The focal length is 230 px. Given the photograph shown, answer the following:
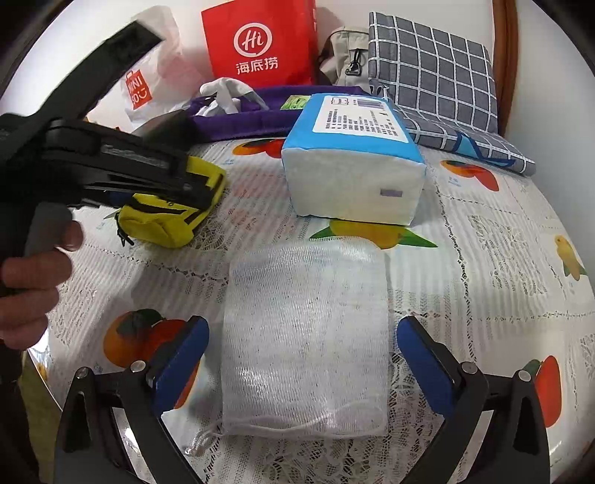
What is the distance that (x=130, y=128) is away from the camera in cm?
59.3

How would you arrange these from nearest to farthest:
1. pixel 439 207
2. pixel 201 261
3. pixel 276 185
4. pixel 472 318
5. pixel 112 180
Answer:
pixel 112 180
pixel 472 318
pixel 201 261
pixel 439 207
pixel 276 185

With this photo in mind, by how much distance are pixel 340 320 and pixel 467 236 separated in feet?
0.402

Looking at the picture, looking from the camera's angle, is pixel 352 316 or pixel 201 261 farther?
pixel 201 261

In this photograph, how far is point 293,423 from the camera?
0.083 meters

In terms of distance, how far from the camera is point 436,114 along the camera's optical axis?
29.7cm

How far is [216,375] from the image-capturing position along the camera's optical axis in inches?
3.87

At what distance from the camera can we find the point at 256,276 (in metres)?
0.135

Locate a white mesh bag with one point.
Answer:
[305,335]

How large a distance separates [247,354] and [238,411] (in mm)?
30

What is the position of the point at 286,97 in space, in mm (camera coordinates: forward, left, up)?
(381, 33, 312)

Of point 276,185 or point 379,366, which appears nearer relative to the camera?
point 379,366

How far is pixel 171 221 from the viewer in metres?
0.136

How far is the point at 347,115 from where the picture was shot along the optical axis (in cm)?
15.4

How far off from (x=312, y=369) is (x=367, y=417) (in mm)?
36

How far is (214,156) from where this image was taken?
0.251 metres

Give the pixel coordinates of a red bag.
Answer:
[260, 45]

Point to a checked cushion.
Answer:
[435, 67]

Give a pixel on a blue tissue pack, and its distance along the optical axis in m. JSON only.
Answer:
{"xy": [353, 168], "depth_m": 0.127}

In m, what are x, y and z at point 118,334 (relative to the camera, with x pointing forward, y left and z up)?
(0.110, 0.124, -0.055)

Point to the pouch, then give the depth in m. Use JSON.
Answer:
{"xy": [167, 223], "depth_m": 0.135}

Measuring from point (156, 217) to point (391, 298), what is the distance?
6.17 inches
